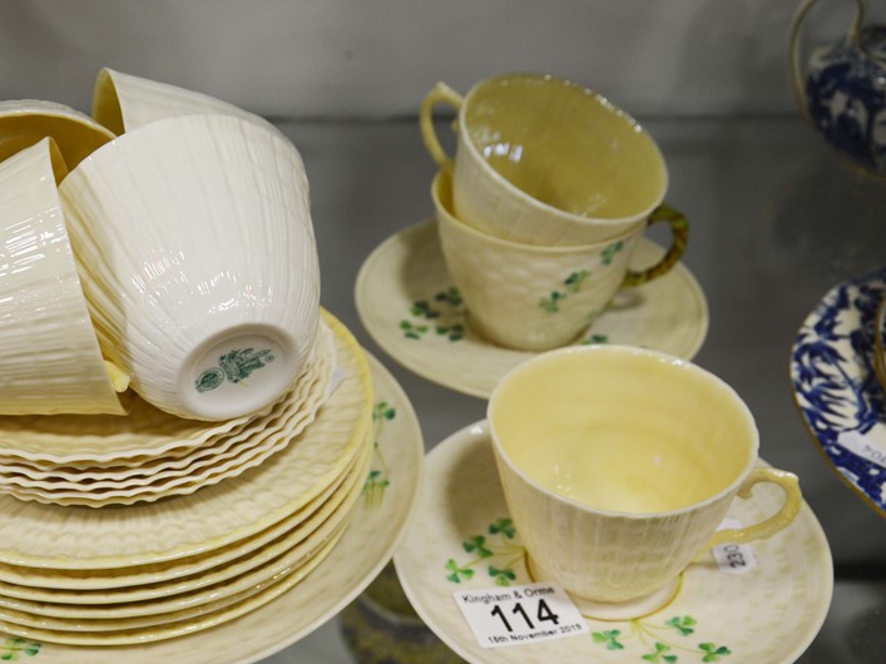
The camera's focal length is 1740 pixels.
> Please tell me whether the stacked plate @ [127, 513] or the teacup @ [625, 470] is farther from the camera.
The teacup.
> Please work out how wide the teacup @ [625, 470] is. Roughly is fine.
About 5 inches.
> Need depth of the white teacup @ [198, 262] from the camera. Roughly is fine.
About 21 inches.
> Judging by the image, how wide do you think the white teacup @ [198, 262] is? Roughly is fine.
About 4 inches.
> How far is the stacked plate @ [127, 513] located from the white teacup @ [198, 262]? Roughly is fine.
About 4 inches.
